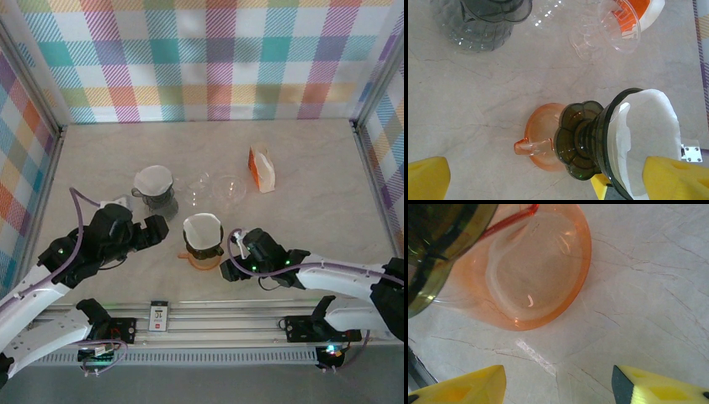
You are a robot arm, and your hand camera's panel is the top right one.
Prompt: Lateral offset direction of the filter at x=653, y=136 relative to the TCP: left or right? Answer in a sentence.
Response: Compared with the jaws, the filter at x=653, y=136 is off to the right.

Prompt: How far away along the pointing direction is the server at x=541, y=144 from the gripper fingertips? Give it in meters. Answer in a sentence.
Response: Along the gripper's pointing direction, the server at x=541, y=144 lies ahead of the fingertips by 0.126 meters.

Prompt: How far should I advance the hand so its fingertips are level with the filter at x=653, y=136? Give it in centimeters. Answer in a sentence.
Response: Along the tool axis, the filter at x=653, y=136 sits beyond the tool tip by 8.0 centimeters.

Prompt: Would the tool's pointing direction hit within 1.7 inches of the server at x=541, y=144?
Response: no

